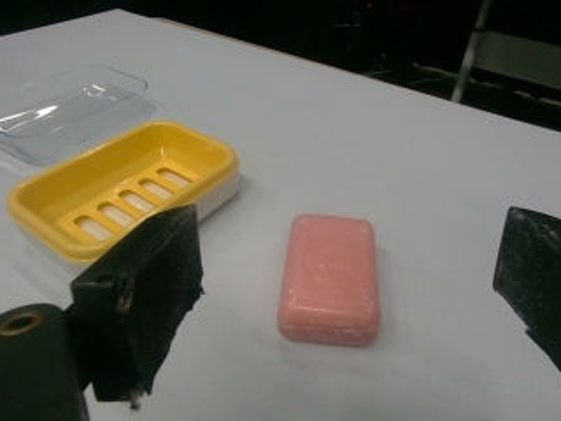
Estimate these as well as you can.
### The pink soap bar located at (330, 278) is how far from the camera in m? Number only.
0.201

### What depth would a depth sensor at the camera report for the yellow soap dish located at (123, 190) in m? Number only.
0.284

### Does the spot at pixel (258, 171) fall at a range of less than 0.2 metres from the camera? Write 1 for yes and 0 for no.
0

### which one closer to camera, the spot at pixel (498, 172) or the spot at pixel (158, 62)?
spot at pixel (498, 172)

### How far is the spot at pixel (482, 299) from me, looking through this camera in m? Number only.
0.226

